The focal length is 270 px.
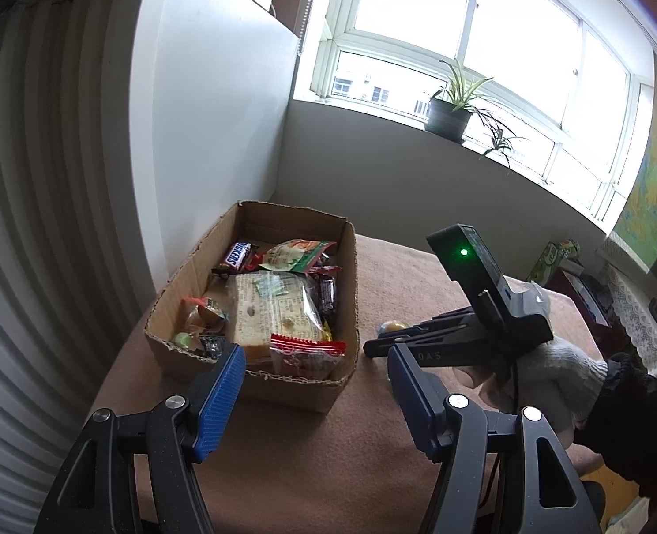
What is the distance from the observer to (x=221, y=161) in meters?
0.395

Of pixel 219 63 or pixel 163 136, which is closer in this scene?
pixel 163 136

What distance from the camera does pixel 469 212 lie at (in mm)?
846

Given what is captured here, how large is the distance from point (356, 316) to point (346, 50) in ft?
4.945

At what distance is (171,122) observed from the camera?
0.226 metres

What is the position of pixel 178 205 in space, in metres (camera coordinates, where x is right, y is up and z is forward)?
(-0.187, 0.079, 0.300)

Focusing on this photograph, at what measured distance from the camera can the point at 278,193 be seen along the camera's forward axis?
2.852ft

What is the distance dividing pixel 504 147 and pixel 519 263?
583mm

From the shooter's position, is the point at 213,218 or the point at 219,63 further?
the point at 213,218

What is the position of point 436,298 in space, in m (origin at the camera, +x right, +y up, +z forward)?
(0.160, -0.046, 0.377)

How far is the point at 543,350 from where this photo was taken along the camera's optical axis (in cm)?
13.8

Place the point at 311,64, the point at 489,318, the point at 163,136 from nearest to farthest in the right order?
the point at 489,318, the point at 163,136, the point at 311,64

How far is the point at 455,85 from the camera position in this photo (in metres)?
0.675

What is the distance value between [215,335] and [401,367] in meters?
0.194

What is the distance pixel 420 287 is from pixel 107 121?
43.5 cm

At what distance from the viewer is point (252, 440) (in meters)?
0.177

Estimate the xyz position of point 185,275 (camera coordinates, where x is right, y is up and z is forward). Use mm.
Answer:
(-138, -7, 238)

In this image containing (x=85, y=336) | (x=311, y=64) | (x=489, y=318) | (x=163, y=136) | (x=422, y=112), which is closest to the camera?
(x=489, y=318)

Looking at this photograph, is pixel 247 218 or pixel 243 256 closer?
pixel 243 256

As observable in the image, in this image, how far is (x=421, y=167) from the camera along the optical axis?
0.782 m

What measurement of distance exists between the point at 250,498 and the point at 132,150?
295 mm

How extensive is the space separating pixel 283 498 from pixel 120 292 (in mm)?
311

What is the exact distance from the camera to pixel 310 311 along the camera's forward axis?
243 millimetres
